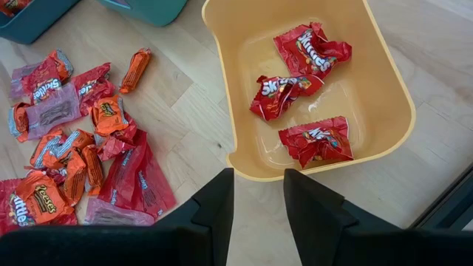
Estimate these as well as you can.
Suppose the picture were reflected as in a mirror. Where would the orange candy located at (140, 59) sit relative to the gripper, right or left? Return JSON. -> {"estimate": "right"}
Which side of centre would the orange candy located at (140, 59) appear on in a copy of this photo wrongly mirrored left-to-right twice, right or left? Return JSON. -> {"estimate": "left"}
